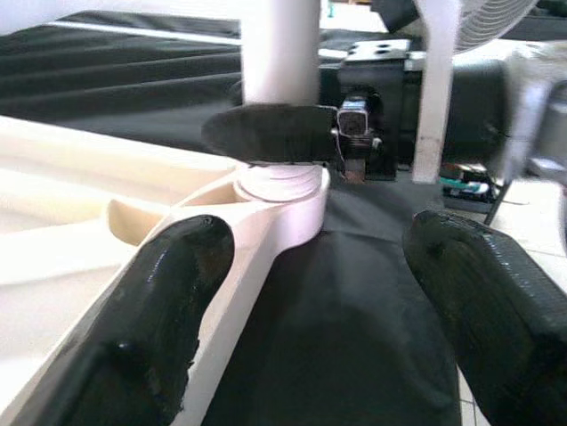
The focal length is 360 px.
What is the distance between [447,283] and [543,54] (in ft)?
0.342

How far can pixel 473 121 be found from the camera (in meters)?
0.135

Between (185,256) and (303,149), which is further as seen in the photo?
(303,149)

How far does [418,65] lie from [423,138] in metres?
0.027

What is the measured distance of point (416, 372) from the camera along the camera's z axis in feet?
0.577

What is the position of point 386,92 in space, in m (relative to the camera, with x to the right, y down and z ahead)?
(0.040, -0.046, 0.137)

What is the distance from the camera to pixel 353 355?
0.185 m

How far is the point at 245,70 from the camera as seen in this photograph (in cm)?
15.8

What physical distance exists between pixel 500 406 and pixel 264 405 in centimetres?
12.6

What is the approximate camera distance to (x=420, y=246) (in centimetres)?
9.2

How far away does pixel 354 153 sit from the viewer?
0.476 feet

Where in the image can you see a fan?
[470, 18]

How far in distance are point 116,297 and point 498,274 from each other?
6.8 cm

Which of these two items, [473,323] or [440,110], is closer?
[473,323]

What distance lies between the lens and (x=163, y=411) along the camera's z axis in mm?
64

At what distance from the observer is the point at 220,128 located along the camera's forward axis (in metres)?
0.167

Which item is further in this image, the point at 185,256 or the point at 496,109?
the point at 496,109

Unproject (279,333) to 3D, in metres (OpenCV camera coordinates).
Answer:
(-0.002, 0.066, 0.197)
